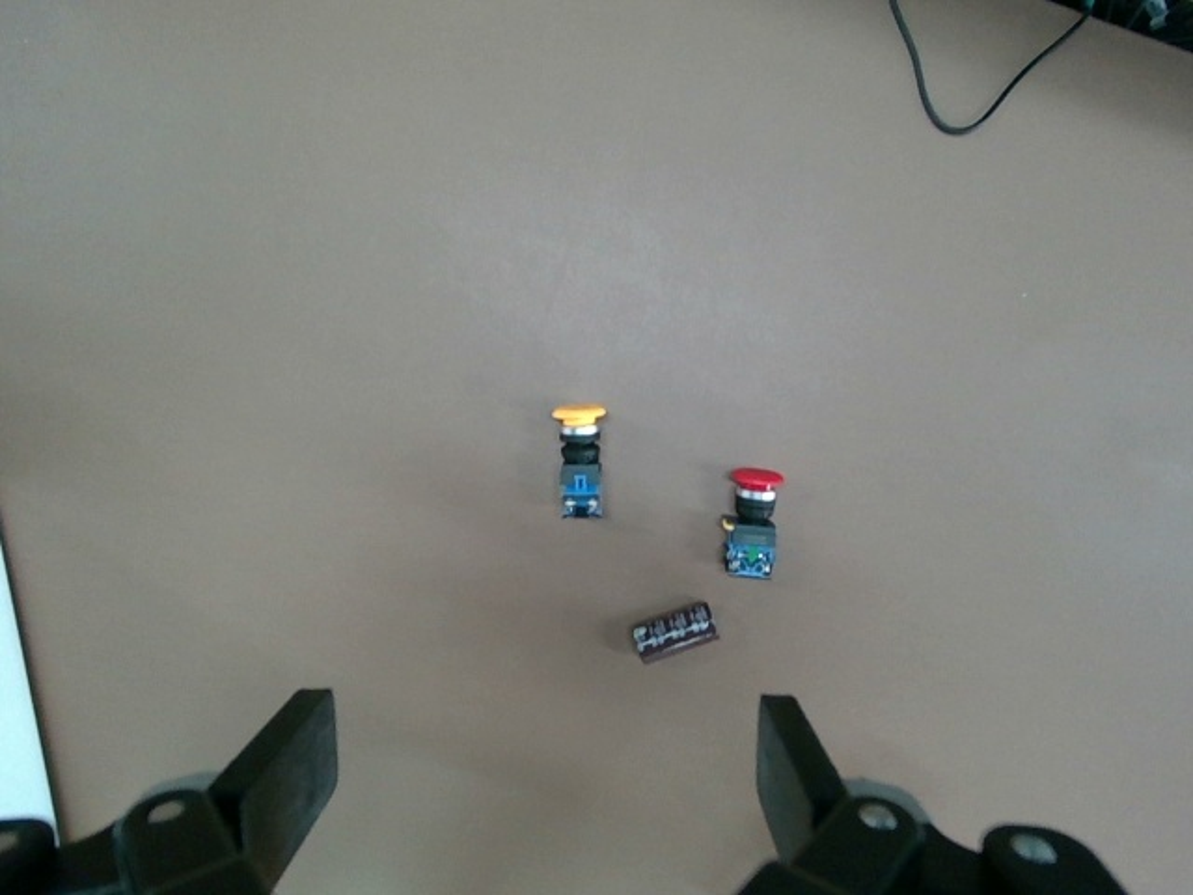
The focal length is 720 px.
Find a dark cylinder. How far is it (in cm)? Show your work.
Location: (673, 631)
Opposite edges: (634, 644), (712, 618)
Apparent size = √((712 - 634)² + (644 - 618)²) = 82 px
True size ≈ 6.2 cm
Distance = focal length × true size / apparent size = 720 × 6.2 / 82 = 54.4 cm
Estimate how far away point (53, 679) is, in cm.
58.3
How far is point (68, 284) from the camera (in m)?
0.551
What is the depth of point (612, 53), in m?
0.523
